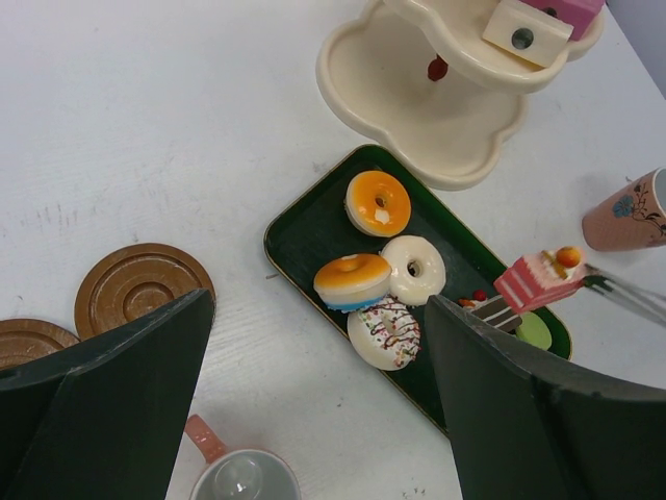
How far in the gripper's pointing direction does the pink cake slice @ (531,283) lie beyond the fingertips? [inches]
3.0 in
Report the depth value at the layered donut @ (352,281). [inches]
13.4 in
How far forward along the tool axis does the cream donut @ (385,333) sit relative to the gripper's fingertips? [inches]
3.3 in
